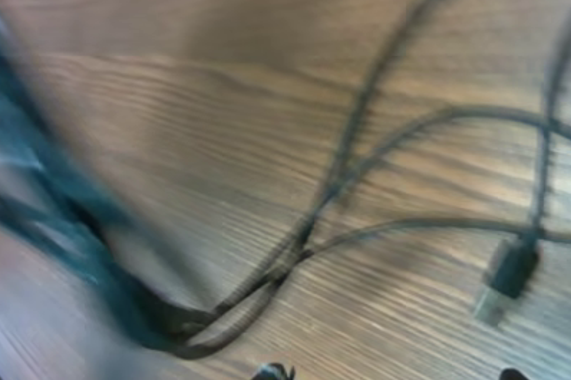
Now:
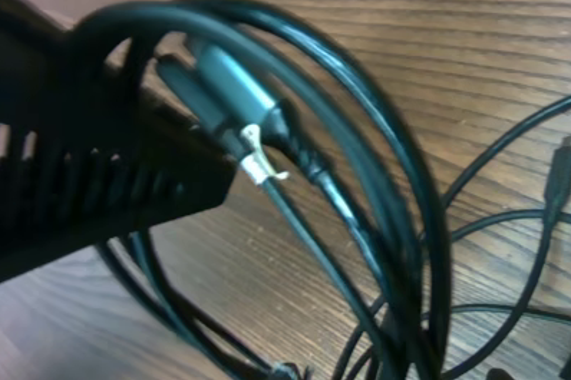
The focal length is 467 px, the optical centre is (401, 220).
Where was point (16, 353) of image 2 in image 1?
[82, 363]
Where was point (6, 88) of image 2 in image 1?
moved
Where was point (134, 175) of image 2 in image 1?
moved
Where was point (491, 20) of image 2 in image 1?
out of view
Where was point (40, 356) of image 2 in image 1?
[98, 362]
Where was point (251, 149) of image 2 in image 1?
moved
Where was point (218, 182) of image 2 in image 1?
moved
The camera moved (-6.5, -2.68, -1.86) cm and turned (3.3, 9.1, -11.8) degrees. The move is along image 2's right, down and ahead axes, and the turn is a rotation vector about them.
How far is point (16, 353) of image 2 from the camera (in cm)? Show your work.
Same point in image 1: (82, 363)
Lens distortion: too large to triangulate
Depth ≈ 41.0 cm
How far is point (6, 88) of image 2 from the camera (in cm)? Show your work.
Same point in image 1: it moved, so can't triangulate
Depth ≈ 8.0 cm
